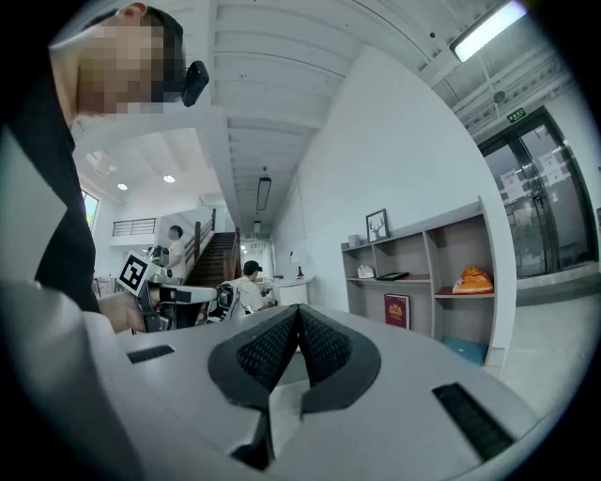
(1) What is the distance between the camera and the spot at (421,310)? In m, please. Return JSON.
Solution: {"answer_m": 0.569}
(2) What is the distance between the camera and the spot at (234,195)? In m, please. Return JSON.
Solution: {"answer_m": 2.848}
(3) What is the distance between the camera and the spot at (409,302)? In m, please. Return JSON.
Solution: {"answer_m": 0.640}
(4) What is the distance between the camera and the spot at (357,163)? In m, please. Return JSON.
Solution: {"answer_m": 1.013}
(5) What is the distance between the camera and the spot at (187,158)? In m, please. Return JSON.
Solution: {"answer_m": 2.542}
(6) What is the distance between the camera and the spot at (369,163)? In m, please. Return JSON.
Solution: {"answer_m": 0.891}
